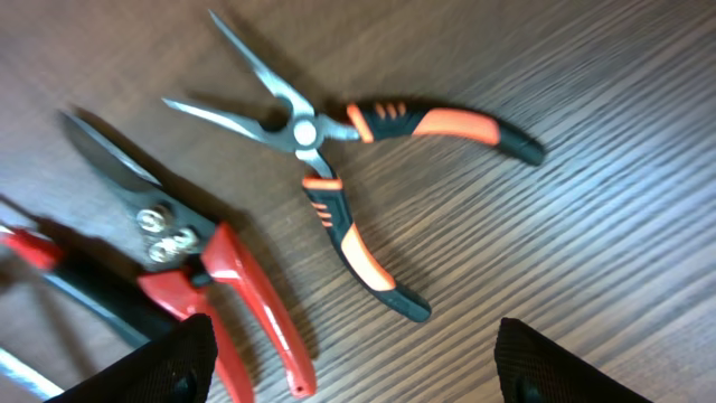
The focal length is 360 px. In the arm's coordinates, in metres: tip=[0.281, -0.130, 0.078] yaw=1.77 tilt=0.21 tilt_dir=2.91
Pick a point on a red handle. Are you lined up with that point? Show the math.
Red handle: pixel (229, 262)
Where the gripper would land: (340, 239)
Gap right in the picture ~ -0.051 m
Gap up in the picture ~ -0.011 m
Picture right, in the arm's axes = (cos(yaw), sin(yaw)) = (cos(1.77), sin(1.77)) = (-0.198, 0.980)
Picture up, in the arm's axes = (-sin(yaw), cos(yaw)) = (-0.980, -0.198)
Move = gap right * picture right + gap up * picture up = -0.051 * (-0.198, 0.980) + (-0.011) * (-0.980, -0.198) = (0.021, -0.048) m
New position = tip + move = (0.281, -0.130) + (0.021, -0.048) = (0.302, -0.178) m
Distance to move = sqrt(0.021**2 + (-0.048)**2) = 0.052 m
Lined up (within 0.02 m)? 0.052 >= 0.02, so no
